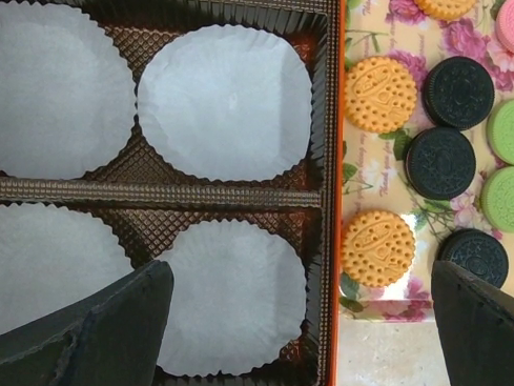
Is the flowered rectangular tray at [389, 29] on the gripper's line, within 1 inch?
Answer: nope
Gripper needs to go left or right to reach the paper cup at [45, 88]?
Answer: left
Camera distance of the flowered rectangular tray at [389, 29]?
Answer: 11.6 inches
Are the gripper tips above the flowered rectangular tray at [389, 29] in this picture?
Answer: nope
